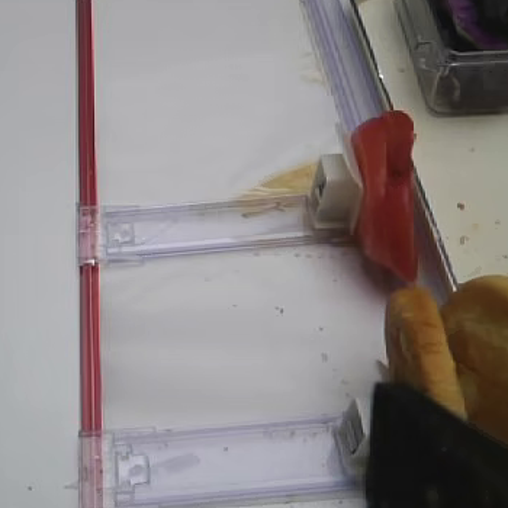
* **the red strip near 92,402 distance along gripper axis (m):** 0.20
* **sideways offset of the red strip near 92,402 from fingertips (m; positive means right):** -0.03
